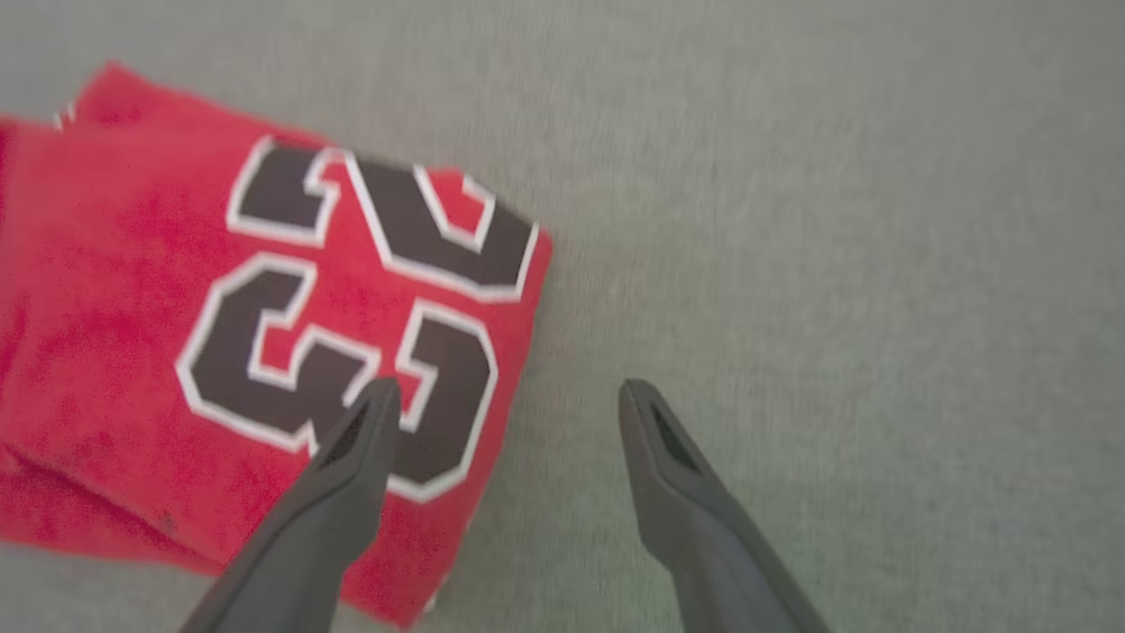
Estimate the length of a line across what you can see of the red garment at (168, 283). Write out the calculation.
Actual span ≈ 14.4 cm
Endpoints: (86, 553), (221, 110)
Apparent span = sqrt((221 - 86)^2 + (553 - 110)^2) = 463 px
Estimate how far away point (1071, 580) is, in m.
0.143
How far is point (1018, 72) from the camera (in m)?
0.215
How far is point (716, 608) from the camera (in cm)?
6.6
